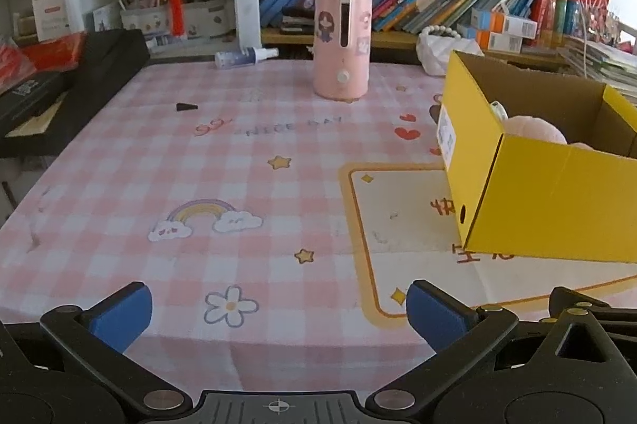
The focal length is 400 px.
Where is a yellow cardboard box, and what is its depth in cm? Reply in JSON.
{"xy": [526, 198], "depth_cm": 26.9}
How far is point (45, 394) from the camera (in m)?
0.055
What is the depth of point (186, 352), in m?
0.264
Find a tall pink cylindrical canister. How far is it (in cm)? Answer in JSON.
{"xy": [341, 8], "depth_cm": 48.5}
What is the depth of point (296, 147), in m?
0.461
